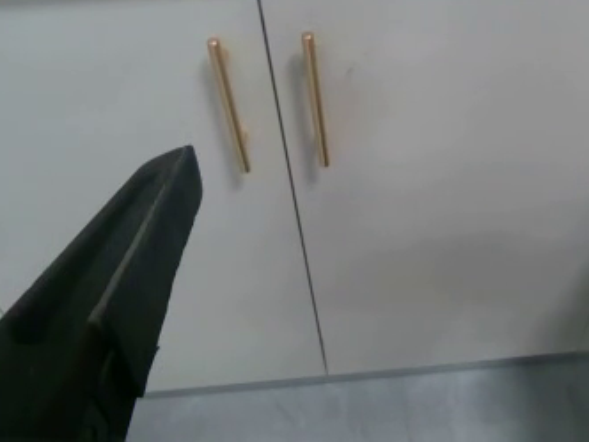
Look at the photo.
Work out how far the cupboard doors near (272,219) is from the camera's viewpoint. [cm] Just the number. 66.7
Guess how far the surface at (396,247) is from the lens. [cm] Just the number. 70.5
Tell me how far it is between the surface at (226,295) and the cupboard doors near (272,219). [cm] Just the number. 15.0
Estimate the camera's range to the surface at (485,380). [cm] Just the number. 96.9
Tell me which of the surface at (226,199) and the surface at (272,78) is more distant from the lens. surface at (226,199)
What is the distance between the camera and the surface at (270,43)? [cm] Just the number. 51.0
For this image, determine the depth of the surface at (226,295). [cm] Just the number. 76.5
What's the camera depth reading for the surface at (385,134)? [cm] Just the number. 58.1
